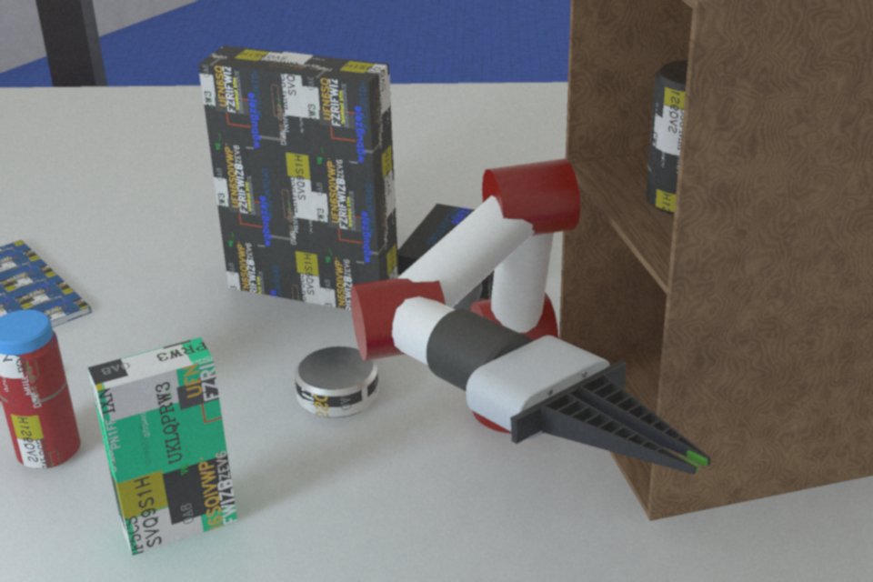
how far away is the box at (165, 444) from the camera in this shot
Round it. Tell me briefly.
The scene depth at the box at (165, 444) is 1.02 metres.
which one closer to camera, the surface at (779, 336) or the surface at (655, 393)? Answer in a sentence.
Between the surface at (779, 336) and the surface at (655, 393), the lens is nearest to the surface at (779, 336).
depth of the can at (336, 382)
Round it. Answer in a sentence.
The estimated depth of the can at (336, 382) from the camera is 1.22 metres.
Which of these two is further from the camera: the surface at (235, 268), the surface at (231, 466)? Answer in a sentence.
Comparing how far the surface at (235, 268) and the surface at (231, 466) are from the camera, the farther is the surface at (235, 268).
What's the camera's distance to the jar at (35, 391)? Round it. Answer in a sentence.
From the viewpoint of this photo, the jar at (35, 391) is 1.11 metres away.
i need the depth for the surface at (71, 373)
Round it. Answer in a sentence.
The camera is separated from the surface at (71, 373) by 1.30 metres.
I'd like the distance from the camera to the surface at (722, 474). Round it. Answer in a sentence.
In camera coordinates, the surface at (722, 474) has a depth of 1.08 metres.
